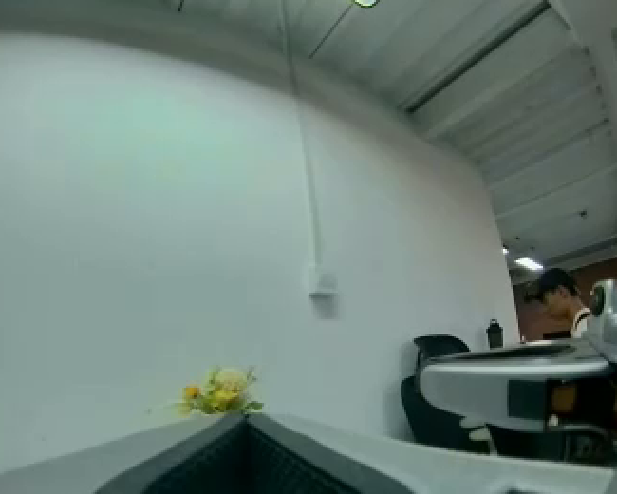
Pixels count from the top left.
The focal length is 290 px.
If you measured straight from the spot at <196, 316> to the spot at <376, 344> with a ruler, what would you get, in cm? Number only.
65.1

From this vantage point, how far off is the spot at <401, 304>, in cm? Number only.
115.8

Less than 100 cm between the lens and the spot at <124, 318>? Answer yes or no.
yes

